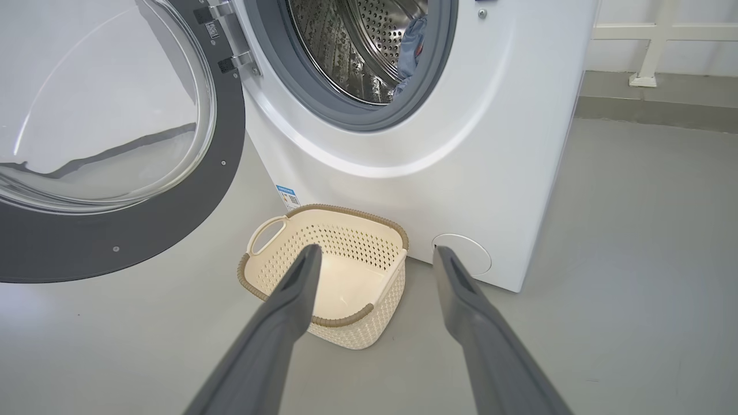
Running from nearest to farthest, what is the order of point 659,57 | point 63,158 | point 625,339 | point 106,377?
point 63,158 → point 625,339 → point 106,377 → point 659,57

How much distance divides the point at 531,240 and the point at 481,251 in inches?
3.26

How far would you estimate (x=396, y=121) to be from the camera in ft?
1.32

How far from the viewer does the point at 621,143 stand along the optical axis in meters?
0.78

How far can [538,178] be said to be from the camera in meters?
0.32

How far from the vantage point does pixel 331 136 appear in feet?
1.61

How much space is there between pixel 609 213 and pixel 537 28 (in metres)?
0.54

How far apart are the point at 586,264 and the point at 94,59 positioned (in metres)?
0.82

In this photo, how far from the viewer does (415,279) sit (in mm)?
552

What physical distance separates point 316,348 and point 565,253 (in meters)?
0.49

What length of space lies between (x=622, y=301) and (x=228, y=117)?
2.349ft

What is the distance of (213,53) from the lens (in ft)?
1.40

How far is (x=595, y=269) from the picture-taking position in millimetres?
500

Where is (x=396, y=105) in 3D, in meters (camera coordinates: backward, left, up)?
(-0.384, -0.040, 0.136)

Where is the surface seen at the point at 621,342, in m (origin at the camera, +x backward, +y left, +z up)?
(-0.401, -0.373, -0.200)

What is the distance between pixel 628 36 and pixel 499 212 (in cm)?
79.9

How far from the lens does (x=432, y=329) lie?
471mm

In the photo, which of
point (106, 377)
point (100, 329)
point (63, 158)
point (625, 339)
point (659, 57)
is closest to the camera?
point (63, 158)

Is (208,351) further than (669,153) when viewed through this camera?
No

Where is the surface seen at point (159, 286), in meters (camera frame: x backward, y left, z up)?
(-0.692, 0.515, -0.201)

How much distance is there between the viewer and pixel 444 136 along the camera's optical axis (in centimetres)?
37.2

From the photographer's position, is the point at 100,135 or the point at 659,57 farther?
the point at 659,57

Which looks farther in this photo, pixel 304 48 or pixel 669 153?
pixel 669 153
